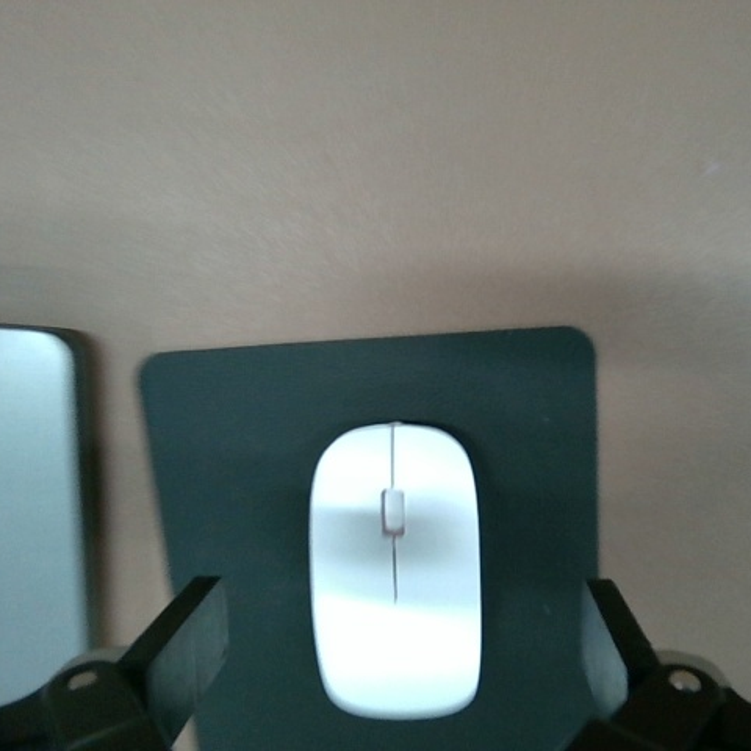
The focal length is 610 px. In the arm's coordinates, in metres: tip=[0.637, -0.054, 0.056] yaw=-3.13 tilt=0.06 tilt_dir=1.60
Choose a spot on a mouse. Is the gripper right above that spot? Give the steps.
Mouse: pixel (393, 517)
Spot straight below the gripper: (409, 561)
Gap right in the image ~ -0.004 m
Gap up in the image ~ 0.016 m
Image right, in the arm's axes = (cos(yaw), sin(yaw)) = (cos(-3.13), sin(-3.13)) = (-1.000, -0.012)
Image up, in the arm's axes = (-sin(yaw), cos(yaw)) = (0.012, -1.000)
Move = gap right * image right + gap up * image up = -0.004 * (-1.000, -0.012) + 0.016 * (0.012, -1.000) = (0.004, -0.016) m
Goal = tip + move = (0.637, -0.054) + (0.004, -0.016) = (0.641, -0.070) m
Distance to move = sqrt(0.004**2 + (-0.016)**2) = 0.016 m
Lined up (within 0.02 m)? 0.016 < 0.02, so yes
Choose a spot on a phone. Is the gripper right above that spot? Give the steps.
Phone: pixel (14, 437)
Spot straight below the gripper: (409, 561)
Gap right in the image ~ -0.131 m
Gap up in the image ~ 0.042 m
Image right, in the arm's axes = (cos(yaw), sin(yaw)) = (cos(-3.13), sin(-3.13)) = (-1.000, -0.012)
Image up, in the arm's axes = (-sin(yaw), cos(yaw)) = (0.012, -1.000)
Move = gap right * image right + gap up * image up = -0.131 * (-1.000, -0.012) + 0.042 * (0.012, -1.000) = (0.132, -0.040) m
Goal = tip + move = (0.637, -0.054) + (0.132, -0.040) = (0.769, -0.094) m
Distance to move = sqrt(0.132**2 + (-0.040)**2) = 0.138 m
Lined up (within 0.02 m)? 0.138 >= 0.02, so no
